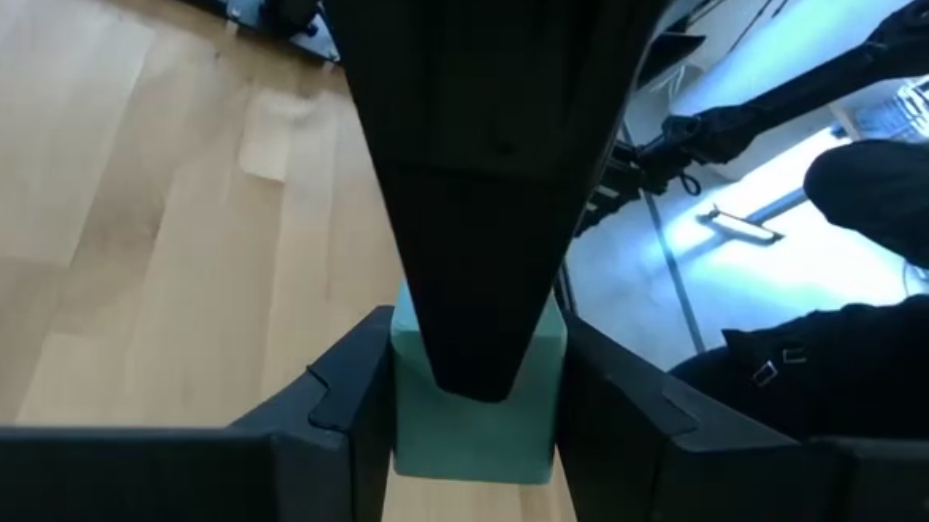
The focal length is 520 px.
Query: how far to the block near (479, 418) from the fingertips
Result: 0.022 metres
